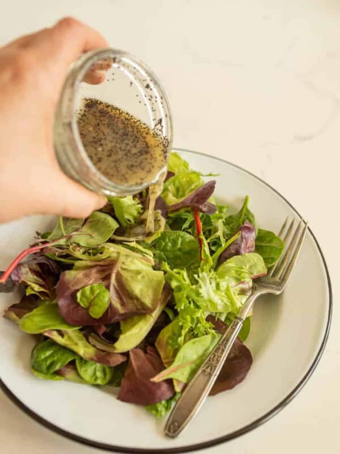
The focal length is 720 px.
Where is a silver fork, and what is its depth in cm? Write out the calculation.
Pixel: (233, 330)
Opposite edges: (168, 435), (306, 222)
Size in pixels = √((306 - 168)² + (435 - 222)²) = 254 px
Actual size ≈ 15.7 cm
Distance = focal length × actual size / size in pixels = 720 × 15.7 / 254 = 44.5 cm
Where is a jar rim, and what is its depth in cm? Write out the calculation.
Pixel: (74, 128)
Opposite edges: (109, 47), (123, 193)
Size in pixels = √((123 - 109)² + (193 - 47)²) = 147 px
Actual size ≈ 8.2 cm
Distance = focal length × actual size / size in pixels = 720 × 8.2 / 147 = 40.2 cm
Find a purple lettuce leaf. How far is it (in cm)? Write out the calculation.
Pixel: (116, 287)
Opposite edges: (57, 298), (164, 282)
Size in pixels = √((164 - 57)² + (298 - 282)²) = 108 px
Actual size ≈ 6.9 cm
Distance = focal length × actual size / size in pixels = 720 × 6.9 / 108 = 46.0 cm
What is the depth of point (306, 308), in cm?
47.7
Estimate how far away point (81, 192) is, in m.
0.409
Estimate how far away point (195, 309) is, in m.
0.458
